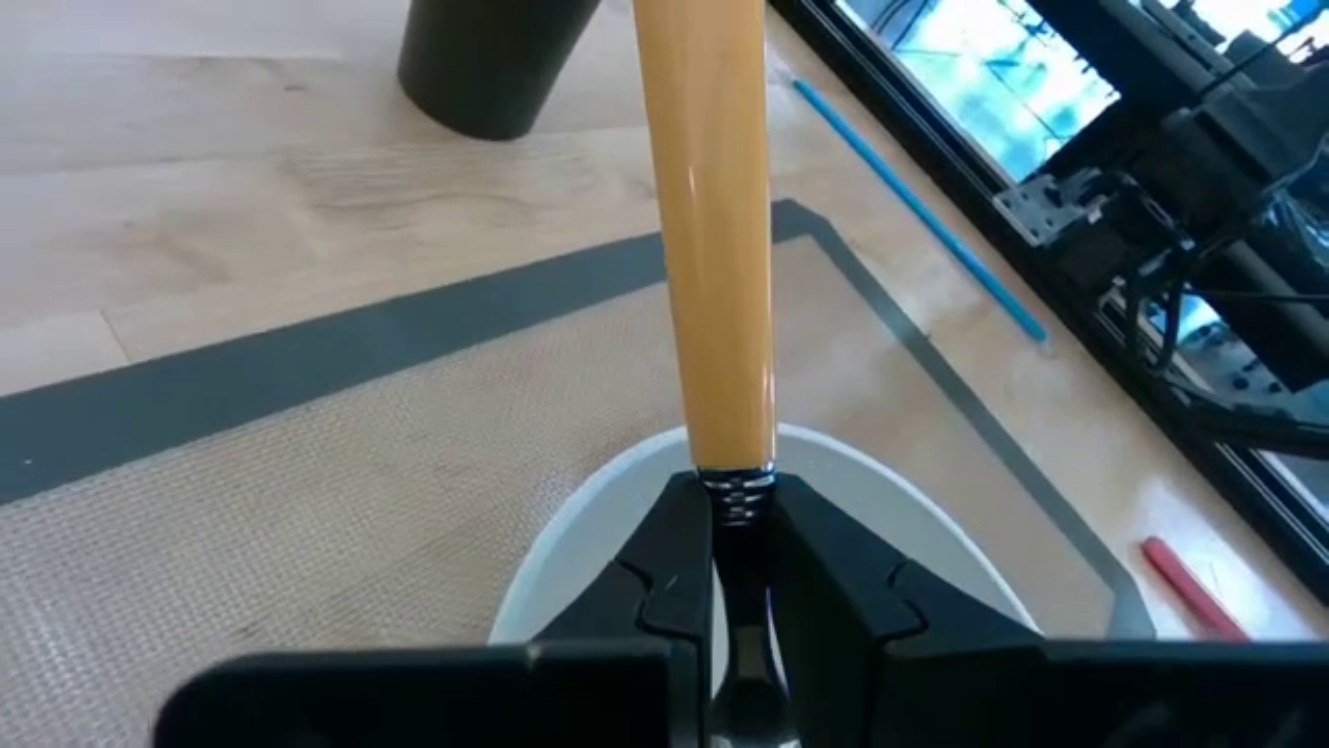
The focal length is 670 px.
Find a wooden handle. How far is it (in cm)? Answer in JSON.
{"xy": [698, 34], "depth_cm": 8.6}
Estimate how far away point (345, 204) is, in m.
0.225
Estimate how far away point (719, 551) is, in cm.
9.2
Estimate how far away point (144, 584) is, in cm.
14.1
